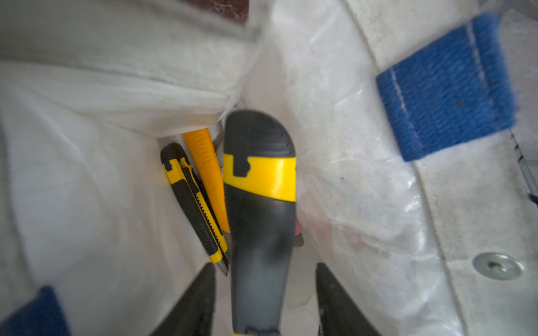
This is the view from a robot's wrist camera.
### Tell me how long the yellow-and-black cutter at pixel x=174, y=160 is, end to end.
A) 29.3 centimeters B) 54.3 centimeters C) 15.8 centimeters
C

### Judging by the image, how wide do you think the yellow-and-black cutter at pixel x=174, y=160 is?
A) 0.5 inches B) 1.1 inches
B

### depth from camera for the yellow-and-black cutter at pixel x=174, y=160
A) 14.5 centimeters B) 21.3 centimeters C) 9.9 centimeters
B

